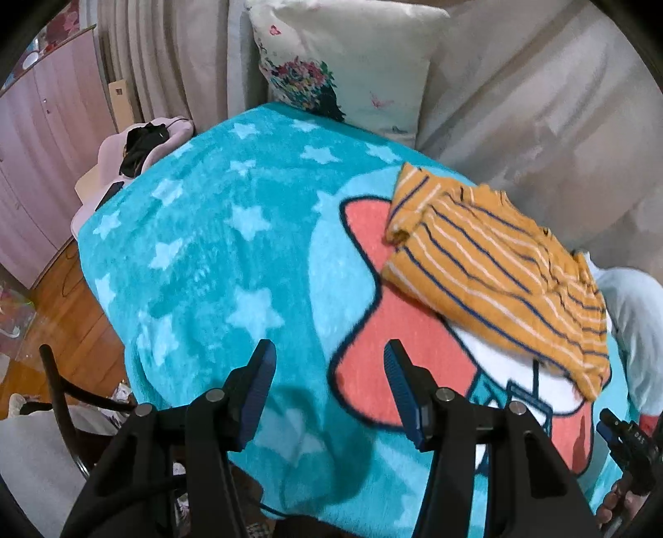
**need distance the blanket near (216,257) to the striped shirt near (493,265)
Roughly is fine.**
31 cm

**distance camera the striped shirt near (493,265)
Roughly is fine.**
25 cm

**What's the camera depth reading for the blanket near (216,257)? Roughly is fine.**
25 cm

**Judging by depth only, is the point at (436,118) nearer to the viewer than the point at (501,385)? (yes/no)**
no

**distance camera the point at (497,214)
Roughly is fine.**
29 cm

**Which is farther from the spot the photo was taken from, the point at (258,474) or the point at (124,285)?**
the point at (124,285)

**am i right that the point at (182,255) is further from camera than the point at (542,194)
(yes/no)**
no

